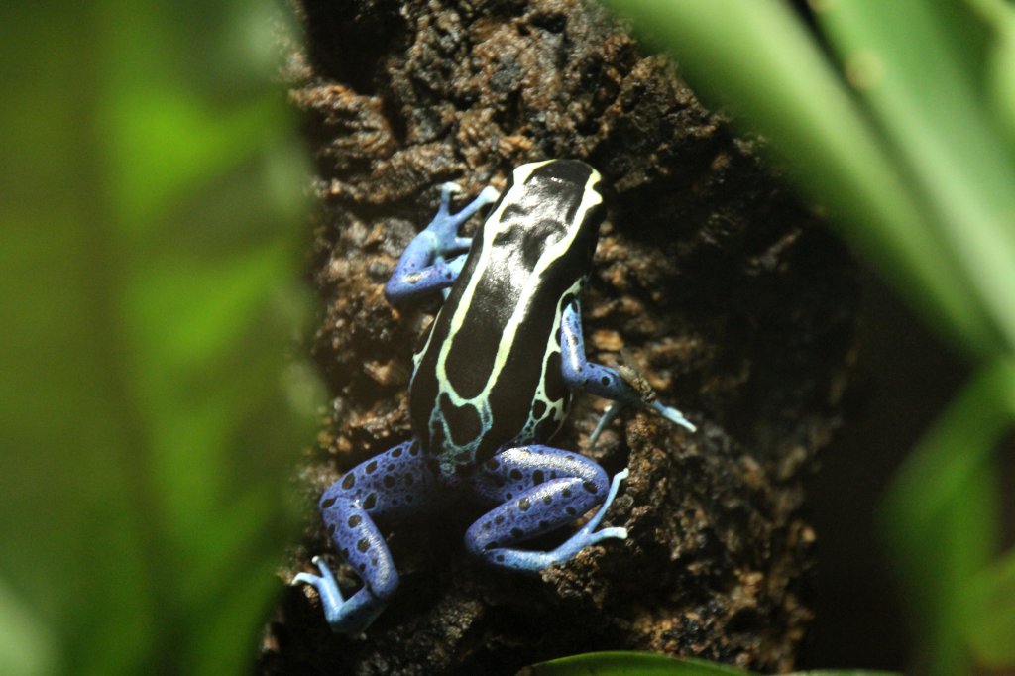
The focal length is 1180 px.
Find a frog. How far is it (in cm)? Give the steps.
Location: (492, 391)
Edges: (362, 630), (568, 160)
Span in the image = sqrt((568 - 362)**2 + (630 - 160)**2) = 513 px
Physical span ~ 6.4 cm
Depth = focal length * physical span / span in the image = 1180 * 6.4 / 513 = 14.7 cm
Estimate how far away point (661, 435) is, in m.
0.143
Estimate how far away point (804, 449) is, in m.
0.168
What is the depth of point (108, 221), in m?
0.098
